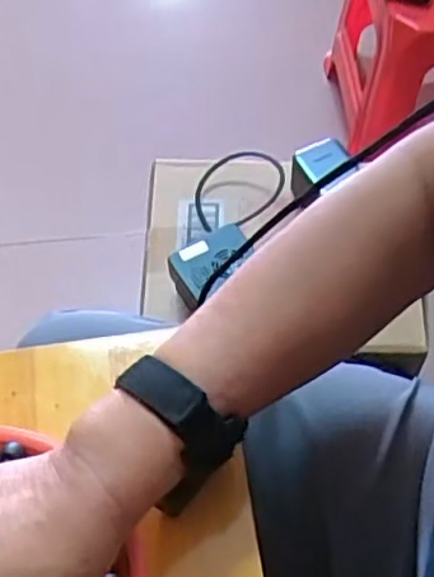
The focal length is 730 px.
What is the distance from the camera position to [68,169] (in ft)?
4.767

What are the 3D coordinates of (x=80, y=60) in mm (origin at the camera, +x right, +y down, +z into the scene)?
(-221, -375, 1315)

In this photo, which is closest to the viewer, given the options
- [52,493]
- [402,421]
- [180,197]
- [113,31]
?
[52,493]

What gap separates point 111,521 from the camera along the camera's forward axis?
344 millimetres

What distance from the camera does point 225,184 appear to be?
30.16 inches

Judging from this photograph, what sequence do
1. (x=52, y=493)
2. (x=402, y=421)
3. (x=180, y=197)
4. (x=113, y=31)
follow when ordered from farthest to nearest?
(x=113, y=31)
(x=180, y=197)
(x=402, y=421)
(x=52, y=493)

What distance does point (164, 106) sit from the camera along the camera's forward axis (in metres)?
1.441

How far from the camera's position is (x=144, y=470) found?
349mm

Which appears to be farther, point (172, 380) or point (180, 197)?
point (180, 197)

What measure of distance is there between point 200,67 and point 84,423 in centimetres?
113.9

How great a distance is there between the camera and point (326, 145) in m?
0.707

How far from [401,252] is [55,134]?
3.715 ft

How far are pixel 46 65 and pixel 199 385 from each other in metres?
1.071

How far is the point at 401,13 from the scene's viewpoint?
2.936ft

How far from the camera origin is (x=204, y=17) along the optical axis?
4.343ft

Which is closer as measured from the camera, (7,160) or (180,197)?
(180,197)

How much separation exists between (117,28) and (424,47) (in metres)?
0.559

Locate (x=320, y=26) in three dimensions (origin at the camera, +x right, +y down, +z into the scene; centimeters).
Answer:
(19.8, -48.6, 142.6)

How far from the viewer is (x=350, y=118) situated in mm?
1287

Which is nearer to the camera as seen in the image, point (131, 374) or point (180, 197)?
point (131, 374)

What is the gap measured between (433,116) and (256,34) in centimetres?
108.0

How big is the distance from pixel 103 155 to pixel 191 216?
2.454ft

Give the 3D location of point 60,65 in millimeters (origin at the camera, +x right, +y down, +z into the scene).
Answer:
(-253, -363, 1308)
